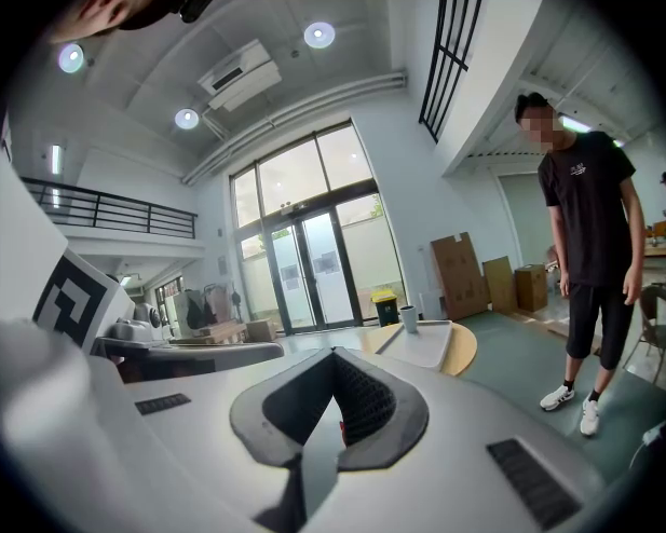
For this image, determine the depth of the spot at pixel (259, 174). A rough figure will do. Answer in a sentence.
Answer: The range from the camera to the spot at pixel (259, 174) is 3.54 m.
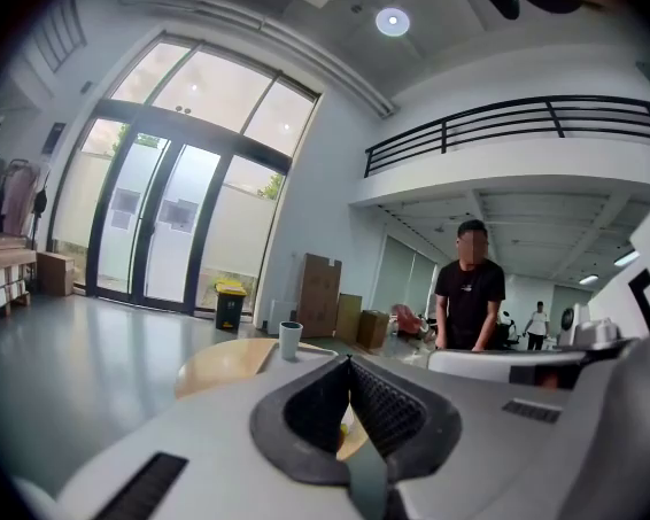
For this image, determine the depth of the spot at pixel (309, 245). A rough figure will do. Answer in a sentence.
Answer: The range from the camera to the spot at pixel (309, 245) is 2.76 m.
